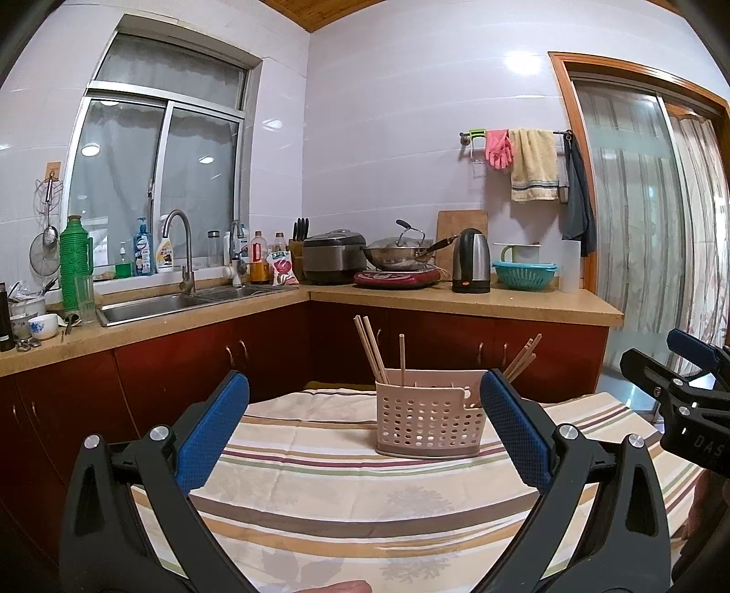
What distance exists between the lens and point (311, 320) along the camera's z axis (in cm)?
116.2

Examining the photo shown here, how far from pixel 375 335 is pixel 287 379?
39.7cm

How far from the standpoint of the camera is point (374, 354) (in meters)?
0.46

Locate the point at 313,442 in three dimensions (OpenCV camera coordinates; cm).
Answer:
(-9.8, 27.8, 47.2)

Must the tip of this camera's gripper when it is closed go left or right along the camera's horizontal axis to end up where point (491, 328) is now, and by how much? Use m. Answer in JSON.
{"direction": "right", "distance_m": 0.378}

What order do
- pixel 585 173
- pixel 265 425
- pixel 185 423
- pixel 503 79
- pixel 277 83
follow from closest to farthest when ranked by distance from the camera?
pixel 185 423, pixel 265 425, pixel 585 173, pixel 503 79, pixel 277 83

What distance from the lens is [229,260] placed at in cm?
135.8

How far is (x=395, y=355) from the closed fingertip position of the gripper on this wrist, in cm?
87.2

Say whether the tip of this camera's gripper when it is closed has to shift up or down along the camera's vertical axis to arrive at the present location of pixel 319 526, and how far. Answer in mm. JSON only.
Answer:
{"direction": "down", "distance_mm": 276}

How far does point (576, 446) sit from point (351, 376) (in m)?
1.09

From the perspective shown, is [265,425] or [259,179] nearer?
[265,425]

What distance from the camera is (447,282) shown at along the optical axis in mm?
1255

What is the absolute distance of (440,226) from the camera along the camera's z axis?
1.37 meters

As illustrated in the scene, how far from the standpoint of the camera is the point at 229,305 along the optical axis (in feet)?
2.76

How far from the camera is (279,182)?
5.479ft

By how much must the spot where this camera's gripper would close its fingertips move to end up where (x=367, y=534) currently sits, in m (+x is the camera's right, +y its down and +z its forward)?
(0.003, 0.277, 0.137)

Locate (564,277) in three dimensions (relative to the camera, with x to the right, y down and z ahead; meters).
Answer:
(0.811, -0.070, 0.944)

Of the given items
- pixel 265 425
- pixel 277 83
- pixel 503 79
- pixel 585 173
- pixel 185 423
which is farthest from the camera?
pixel 277 83

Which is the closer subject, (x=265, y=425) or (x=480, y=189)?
(x=265, y=425)

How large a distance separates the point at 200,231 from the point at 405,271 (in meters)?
1.18

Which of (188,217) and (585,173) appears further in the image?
(188,217)

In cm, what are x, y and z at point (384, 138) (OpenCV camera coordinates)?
(11.2, -92.1, 147.7)

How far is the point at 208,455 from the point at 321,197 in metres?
1.85

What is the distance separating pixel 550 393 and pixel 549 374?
6.8 cm

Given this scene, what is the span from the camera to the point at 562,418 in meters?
0.46

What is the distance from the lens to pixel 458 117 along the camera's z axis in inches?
48.50

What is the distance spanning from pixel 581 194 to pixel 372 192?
114.1 cm
